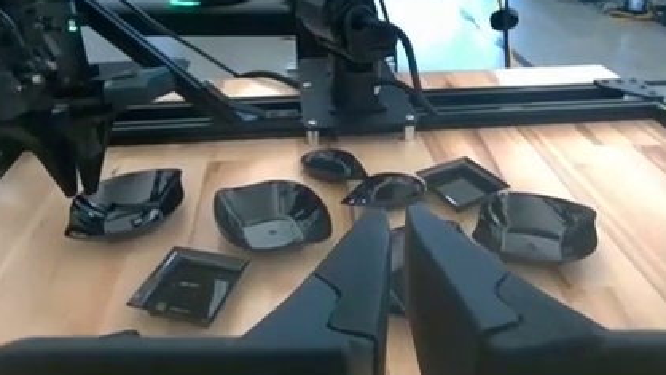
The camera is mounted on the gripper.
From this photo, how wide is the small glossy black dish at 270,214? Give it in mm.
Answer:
86
